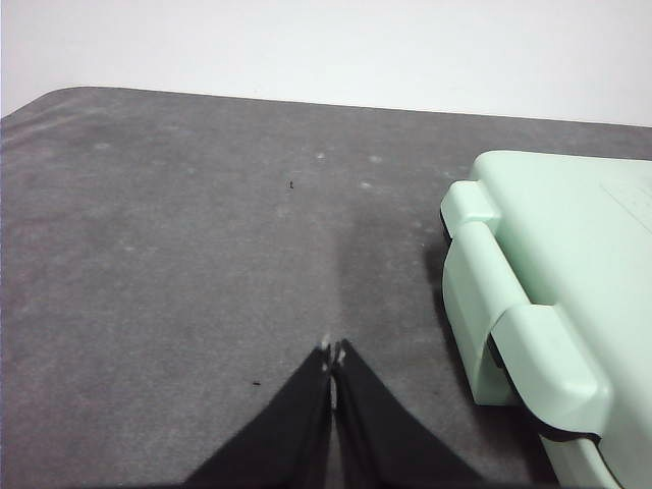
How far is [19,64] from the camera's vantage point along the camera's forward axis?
64.6cm

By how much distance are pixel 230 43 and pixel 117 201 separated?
0.34 meters

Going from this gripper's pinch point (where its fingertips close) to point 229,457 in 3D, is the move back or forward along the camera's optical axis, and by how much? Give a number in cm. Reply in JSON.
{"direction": "back", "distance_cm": 5.1}

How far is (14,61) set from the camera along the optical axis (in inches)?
25.30

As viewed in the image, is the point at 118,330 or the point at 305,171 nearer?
the point at 118,330

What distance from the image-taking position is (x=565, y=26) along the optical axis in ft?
2.10

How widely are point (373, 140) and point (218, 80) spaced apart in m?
0.26

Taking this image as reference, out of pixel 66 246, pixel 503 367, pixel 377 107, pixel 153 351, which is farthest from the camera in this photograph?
pixel 377 107

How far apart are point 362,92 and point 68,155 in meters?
0.40

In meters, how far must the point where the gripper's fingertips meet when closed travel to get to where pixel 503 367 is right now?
0.11

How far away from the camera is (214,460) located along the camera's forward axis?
0.07m

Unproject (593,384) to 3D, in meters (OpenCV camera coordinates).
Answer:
(0.093, 0.050, 0.167)

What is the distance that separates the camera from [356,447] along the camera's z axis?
0.09m

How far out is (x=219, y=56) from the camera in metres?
0.65

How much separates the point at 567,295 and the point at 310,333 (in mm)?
150

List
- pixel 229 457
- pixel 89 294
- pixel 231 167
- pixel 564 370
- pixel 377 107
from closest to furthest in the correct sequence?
1. pixel 229 457
2. pixel 564 370
3. pixel 89 294
4. pixel 231 167
5. pixel 377 107

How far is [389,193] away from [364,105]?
28.4 centimetres

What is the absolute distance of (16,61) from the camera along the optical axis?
2.112ft

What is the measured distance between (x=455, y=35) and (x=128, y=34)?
0.45m

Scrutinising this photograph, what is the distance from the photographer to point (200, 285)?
319 mm

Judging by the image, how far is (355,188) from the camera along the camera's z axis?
0.46 metres

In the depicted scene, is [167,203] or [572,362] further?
[167,203]

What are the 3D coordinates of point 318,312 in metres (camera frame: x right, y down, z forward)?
(-0.010, 0.045, 0.307)

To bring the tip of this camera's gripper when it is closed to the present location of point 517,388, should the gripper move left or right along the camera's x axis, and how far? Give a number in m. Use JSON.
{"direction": "right", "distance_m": 0.074}

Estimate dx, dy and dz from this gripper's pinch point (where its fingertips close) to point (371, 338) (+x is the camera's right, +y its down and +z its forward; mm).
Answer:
(23, 29, 167)

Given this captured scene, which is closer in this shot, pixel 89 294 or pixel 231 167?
pixel 89 294

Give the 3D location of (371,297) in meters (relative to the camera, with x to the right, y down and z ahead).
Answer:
(0.026, 0.037, 0.323)
